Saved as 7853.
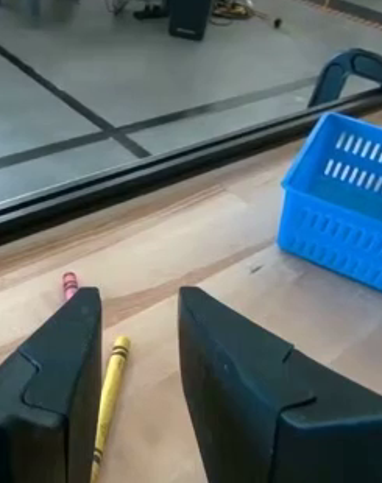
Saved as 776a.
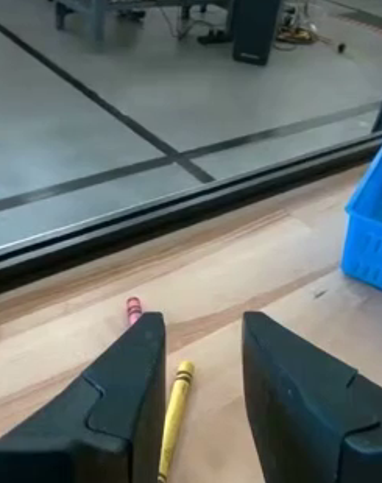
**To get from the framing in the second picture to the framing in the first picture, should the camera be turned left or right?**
Right.

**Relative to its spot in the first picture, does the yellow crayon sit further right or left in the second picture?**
Right.

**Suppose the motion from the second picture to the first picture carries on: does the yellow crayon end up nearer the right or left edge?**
Left.

